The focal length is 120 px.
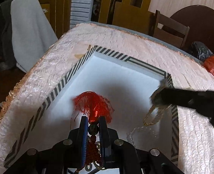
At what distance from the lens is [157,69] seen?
0.297 m

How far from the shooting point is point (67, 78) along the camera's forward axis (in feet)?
0.690

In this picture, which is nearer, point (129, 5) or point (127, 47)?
point (127, 47)

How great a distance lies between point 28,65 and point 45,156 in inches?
30.33

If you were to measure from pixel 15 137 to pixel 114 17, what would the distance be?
107.2 cm

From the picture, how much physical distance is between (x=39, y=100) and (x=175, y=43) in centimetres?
115.3

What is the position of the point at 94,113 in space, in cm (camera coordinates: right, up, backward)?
(-1.4, -3.0, -12.9)

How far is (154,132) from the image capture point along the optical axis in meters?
0.201

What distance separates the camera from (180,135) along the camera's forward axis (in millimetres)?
208

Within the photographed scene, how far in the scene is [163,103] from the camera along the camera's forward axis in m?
0.122

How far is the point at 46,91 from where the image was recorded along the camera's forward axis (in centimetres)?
21.2

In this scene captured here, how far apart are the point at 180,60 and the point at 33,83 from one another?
2.004 ft

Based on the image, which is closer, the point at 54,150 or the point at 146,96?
the point at 54,150

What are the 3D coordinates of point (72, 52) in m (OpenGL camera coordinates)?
(-0.099, 0.101, -0.324)

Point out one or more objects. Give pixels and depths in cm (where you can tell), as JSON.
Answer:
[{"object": "white foam tray", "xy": [113, 79], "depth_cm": 27.6}, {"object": "worktop", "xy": [132, 44], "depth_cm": 45.5}, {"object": "red tassel ornament", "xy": [92, 104], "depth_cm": 13.9}, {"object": "clear beaded bracelet", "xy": [133, 133]}]

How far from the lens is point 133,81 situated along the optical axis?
28.9cm

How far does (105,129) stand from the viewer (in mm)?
96

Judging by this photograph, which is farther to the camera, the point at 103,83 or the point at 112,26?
the point at 112,26
